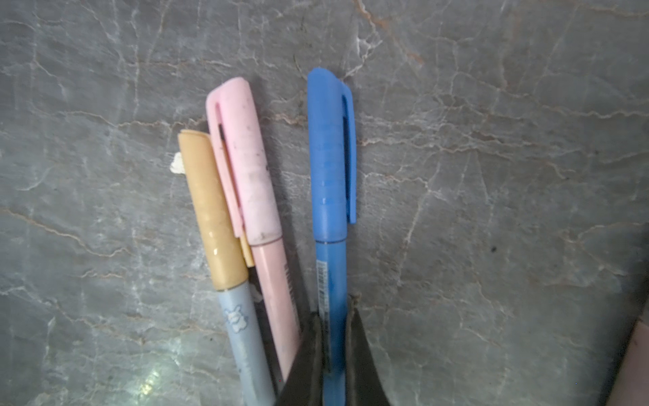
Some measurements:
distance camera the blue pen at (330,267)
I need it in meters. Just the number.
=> 0.084
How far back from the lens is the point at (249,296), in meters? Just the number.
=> 0.092
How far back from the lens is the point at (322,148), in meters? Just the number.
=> 0.081
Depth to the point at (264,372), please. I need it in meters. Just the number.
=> 0.092
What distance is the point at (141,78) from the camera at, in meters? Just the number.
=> 0.095
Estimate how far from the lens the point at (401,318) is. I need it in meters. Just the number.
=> 0.097
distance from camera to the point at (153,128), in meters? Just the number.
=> 0.097
